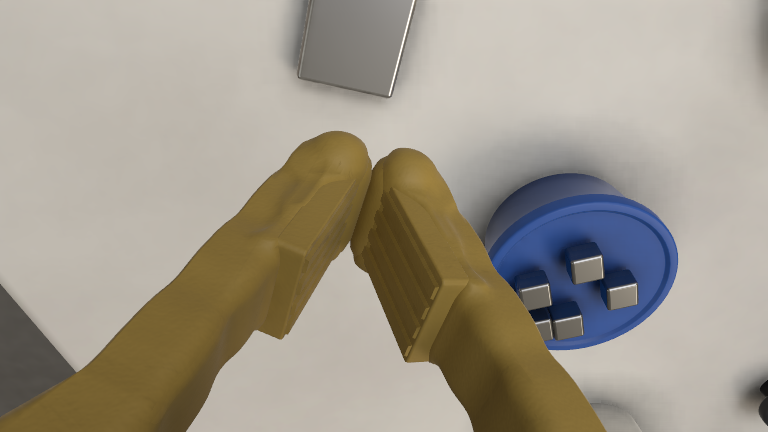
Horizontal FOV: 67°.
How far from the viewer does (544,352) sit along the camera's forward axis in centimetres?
9.5

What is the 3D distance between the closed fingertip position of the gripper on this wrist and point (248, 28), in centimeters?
19.9

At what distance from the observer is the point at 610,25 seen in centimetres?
30.6

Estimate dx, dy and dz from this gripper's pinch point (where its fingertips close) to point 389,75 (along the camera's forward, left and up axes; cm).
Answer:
(16.7, -0.8, 6.7)

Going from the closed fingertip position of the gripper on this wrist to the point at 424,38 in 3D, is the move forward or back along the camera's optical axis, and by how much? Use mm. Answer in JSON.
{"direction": "forward", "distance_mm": 171}

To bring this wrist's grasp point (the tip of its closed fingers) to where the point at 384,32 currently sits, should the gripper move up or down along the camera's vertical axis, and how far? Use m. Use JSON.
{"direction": "up", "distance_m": 0.086}

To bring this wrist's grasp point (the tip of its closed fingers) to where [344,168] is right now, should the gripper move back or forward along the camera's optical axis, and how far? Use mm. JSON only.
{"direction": "back", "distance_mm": 19}

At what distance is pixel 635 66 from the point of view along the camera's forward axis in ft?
1.048

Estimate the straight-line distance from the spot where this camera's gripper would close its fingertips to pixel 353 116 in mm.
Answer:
202

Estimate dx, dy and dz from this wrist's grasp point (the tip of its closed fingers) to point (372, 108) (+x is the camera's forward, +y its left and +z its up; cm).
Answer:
(19.2, 0.1, 5.5)

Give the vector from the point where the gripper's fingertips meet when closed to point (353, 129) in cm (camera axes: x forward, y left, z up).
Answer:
(19.9, 1.2, 4.4)

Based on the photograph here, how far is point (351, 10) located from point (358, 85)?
3.8 centimetres

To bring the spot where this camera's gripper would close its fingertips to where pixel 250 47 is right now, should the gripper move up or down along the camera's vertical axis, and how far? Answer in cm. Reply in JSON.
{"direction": "up", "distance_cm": 8.3}

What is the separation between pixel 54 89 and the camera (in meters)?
0.315

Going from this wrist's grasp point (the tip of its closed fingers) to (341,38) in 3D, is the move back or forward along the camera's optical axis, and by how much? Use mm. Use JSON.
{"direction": "forward", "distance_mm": 156}

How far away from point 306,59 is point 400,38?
4.9cm

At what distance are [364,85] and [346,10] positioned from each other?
39 mm

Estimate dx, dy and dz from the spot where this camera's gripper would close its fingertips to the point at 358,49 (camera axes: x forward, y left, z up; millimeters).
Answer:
(159, 7, 79)

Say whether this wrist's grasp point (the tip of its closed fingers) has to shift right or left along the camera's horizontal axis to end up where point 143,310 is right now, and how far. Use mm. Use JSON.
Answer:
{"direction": "left", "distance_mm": 26}

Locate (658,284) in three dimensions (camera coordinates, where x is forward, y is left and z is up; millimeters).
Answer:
(346, -164, -41)
